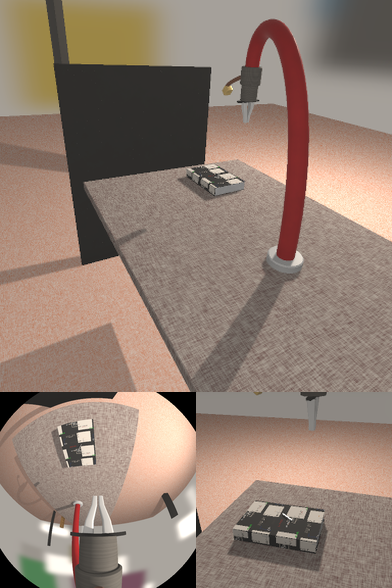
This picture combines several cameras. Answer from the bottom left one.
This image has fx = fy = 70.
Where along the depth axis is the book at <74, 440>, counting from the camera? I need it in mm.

about 222 mm

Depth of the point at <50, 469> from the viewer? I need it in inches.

about 13.5 in

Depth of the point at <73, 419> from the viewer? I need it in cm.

about 17.1 cm

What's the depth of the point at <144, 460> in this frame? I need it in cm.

about 93.5 cm

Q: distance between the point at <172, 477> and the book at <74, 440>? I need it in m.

about 2.346 m

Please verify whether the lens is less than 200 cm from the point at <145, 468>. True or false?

true

